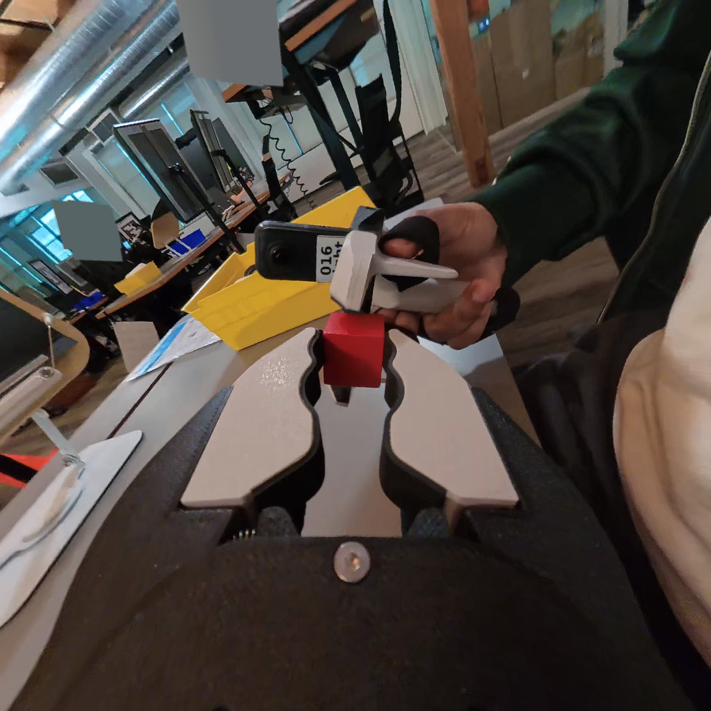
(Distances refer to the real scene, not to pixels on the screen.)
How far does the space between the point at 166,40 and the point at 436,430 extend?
21.024ft

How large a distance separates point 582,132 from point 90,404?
4282 millimetres

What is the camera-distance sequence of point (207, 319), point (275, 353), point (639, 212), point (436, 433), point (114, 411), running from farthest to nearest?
point (114, 411) > point (207, 319) > point (639, 212) > point (275, 353) > point (436, 433)

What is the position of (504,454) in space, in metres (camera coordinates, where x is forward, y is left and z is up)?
(0.072, -0.035, -0.024)

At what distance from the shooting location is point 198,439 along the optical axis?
0.08 meters

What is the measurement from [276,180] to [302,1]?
250.5 cm

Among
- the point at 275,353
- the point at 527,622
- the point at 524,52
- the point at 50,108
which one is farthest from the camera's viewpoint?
the point at 50,108

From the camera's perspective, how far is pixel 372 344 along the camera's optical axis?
0.404 ft

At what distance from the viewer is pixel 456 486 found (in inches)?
2.58

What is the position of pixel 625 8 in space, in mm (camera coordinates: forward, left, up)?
(2484, -2216, 2843)

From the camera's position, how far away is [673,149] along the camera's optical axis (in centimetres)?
23.2

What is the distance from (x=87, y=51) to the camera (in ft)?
12.14

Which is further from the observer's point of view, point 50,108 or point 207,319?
point 50,108

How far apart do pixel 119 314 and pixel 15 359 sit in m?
2.63

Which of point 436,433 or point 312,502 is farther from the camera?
point 312,502

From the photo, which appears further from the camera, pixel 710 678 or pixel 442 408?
pixel 710 678

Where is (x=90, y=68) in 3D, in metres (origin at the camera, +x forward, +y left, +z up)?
(4.125, 3.572, 3.843)

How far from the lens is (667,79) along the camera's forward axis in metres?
0.22

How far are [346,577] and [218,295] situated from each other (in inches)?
16.96

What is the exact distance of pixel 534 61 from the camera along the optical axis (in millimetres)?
3177

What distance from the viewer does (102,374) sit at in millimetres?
3957

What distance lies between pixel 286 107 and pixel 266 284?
1989mm

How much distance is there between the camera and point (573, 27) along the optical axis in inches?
120.03
